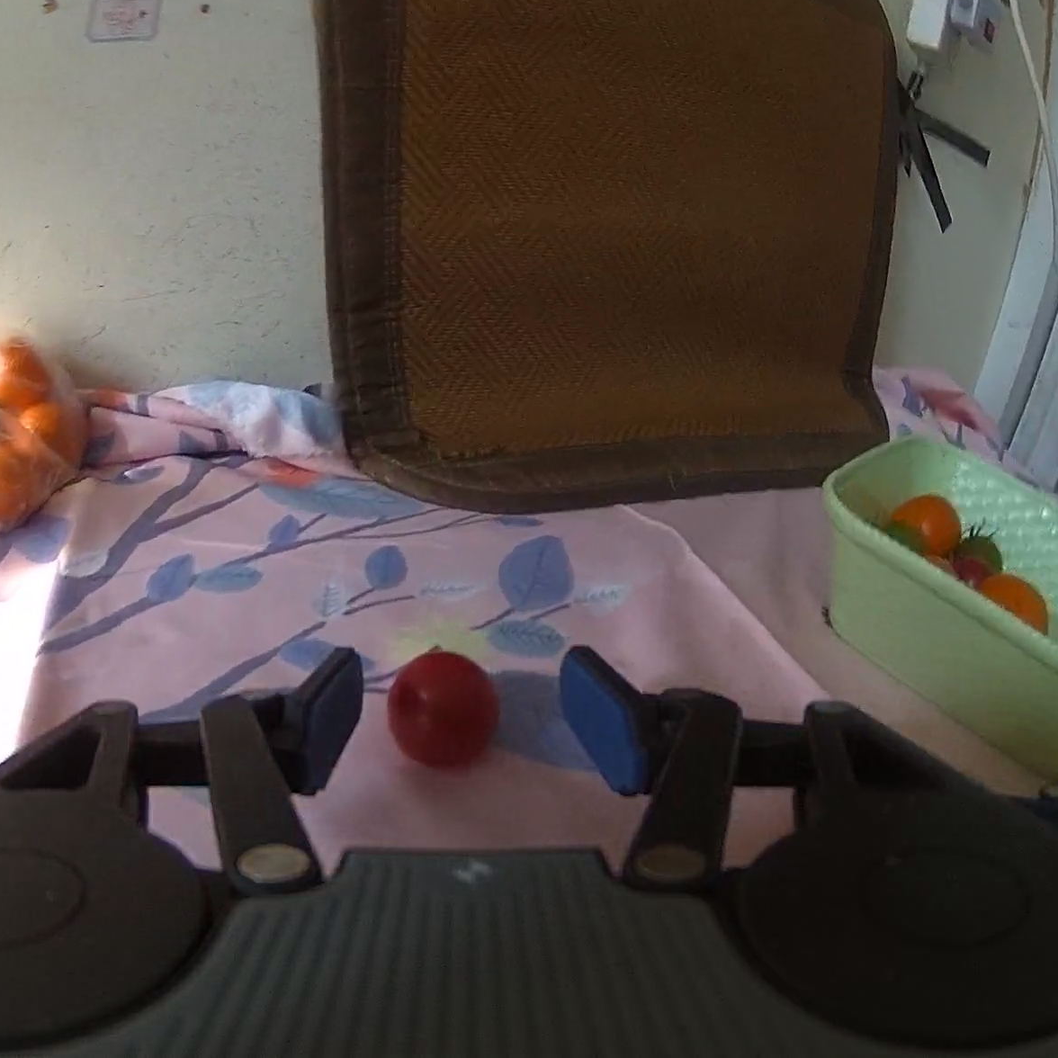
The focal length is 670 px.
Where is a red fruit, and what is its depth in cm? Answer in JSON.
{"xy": [443, 718], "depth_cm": 15.4}
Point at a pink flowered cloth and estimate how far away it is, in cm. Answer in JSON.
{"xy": [203, 589], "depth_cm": 21.6}
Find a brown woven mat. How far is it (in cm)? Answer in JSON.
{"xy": [618, 248], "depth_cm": 33.4}
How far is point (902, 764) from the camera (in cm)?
7.3
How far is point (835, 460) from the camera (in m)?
0.362
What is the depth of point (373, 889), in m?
0.055
